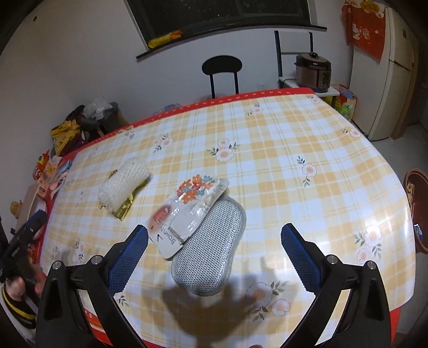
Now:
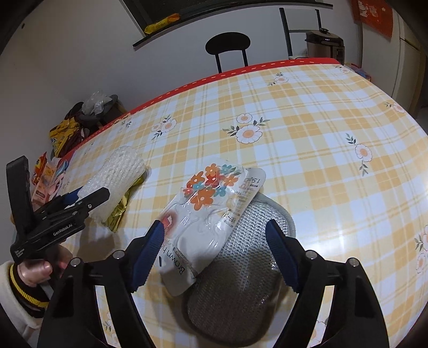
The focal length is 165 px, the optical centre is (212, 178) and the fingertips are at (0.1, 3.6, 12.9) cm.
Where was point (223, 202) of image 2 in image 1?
[202, 199]
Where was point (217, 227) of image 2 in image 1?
[197, 213]
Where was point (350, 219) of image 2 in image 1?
[288, 215]
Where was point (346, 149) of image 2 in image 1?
[294, 167]
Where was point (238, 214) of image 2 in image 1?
[209, 206]
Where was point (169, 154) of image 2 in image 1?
[166, 165]
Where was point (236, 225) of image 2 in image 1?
[208, 212]
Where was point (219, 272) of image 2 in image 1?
[197, 241]
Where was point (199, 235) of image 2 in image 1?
[185, 218]
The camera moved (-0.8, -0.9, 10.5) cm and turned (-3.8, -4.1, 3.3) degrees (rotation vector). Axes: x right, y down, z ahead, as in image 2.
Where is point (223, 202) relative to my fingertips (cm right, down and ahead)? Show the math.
In image 1: (202, 199)
Lens distortion: small
Without the rotation = (202, 199) rotated by (3.8, 4.1, -3.3) degrees = (215, 188)
Disparity in y = 188 - 202 = -14 px
Pixels from centre = 188 - 178 = 10 px
Depth = (focal length × move down - pixels from centre × move ahead) / disparity = (165 × (-0.9) - 10 × 10.5) / (-14) = (-148.5 - 105) / (-14) = -253.5 / (-14) = 18.1 cm
Right of the camera = (x - centre x) × depth / focal length = (223 - 212) × 18.1 / 165 = 1.2 cm
Down from the camera = (y - centre y) × depth / focal length = (202 - 178) × 18.1 / 165 = 2.6 cm
From the fingertips = (right, down, depth) - fingertips = (1.2, 2.6, 18.1) - (0.1, 3.6, 12.9) = (1.1, -1.0, 5.2) cm
Would the fingertips close on that exact spot? no
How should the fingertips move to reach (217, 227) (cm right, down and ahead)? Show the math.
In image 1: (197, 213)
Lens distortion: small
Without the rotation = (197, 213) rotated by (3.8, 4.1, -3.3) degrees = (211, 202)
Disparity in y = 202 - 227 = -25 px
Pixels from centre = 202 - 178 = 24 px
Depth = (focal length × move down - pixels from centre × move ahead) / disparity = (165 × (-0.9) - 24 × 10.5) / (-25) = (-148.5 - 252) / (-25) = -400.5 / (-25) = 16.0 cm
Right of the camera ≈ 0.4 cm
Down from the camera ≈ 4.9 cm
From the fingertips = (right, down, depth) - fingertips = (0.4, 4.9, 16.0) - (0.1, 3.6, 12.9) = (0.3, 1.3, 3.1) cm
Would the fingertips close on that exact spot? no
